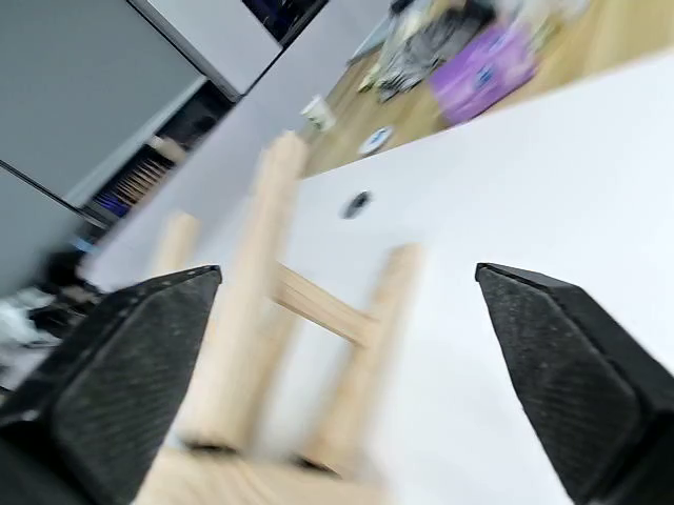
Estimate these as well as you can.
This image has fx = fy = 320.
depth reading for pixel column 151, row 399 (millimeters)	67
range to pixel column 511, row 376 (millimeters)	83
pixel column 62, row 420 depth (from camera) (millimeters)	47
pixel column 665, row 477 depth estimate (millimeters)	45
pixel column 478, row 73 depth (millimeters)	432
